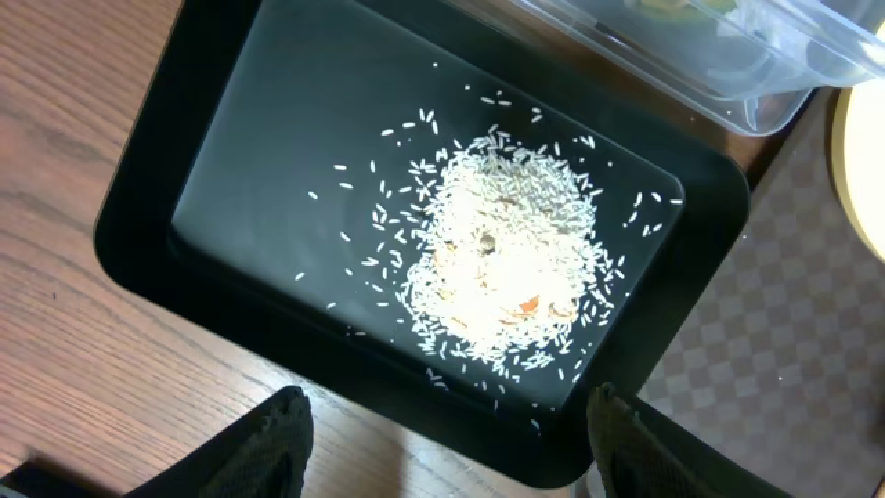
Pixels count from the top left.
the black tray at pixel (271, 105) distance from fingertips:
203 mm.
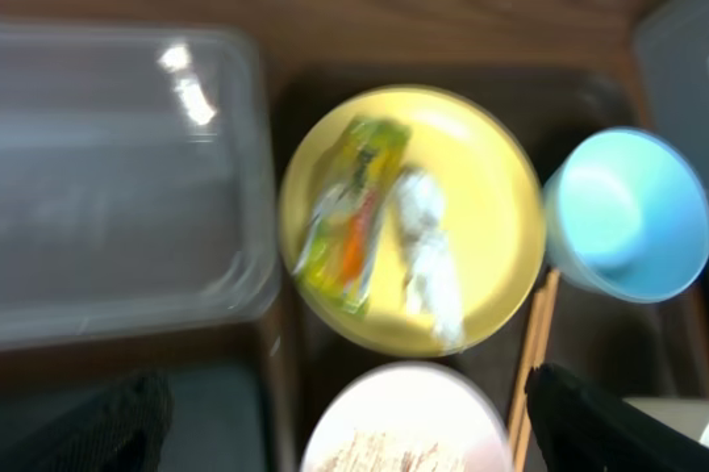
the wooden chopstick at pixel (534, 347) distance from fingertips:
251 mm.
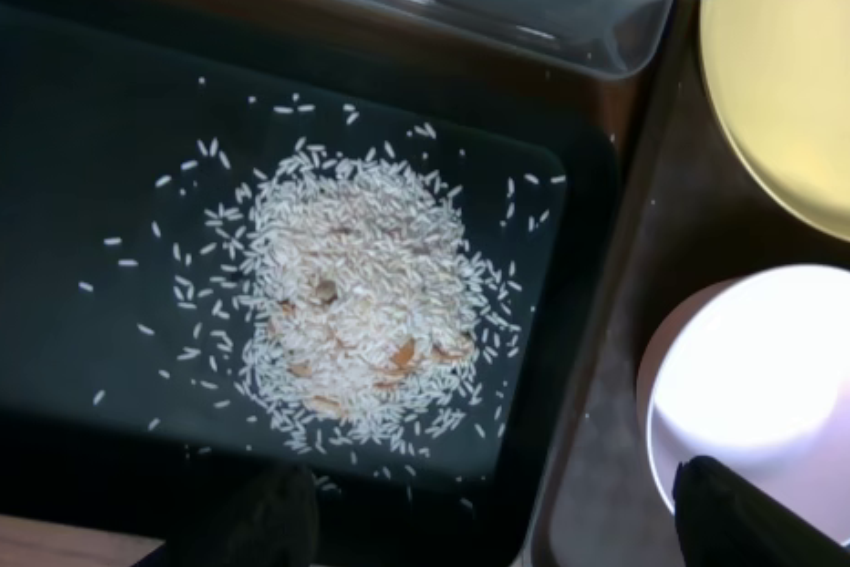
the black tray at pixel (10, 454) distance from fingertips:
245 mm.
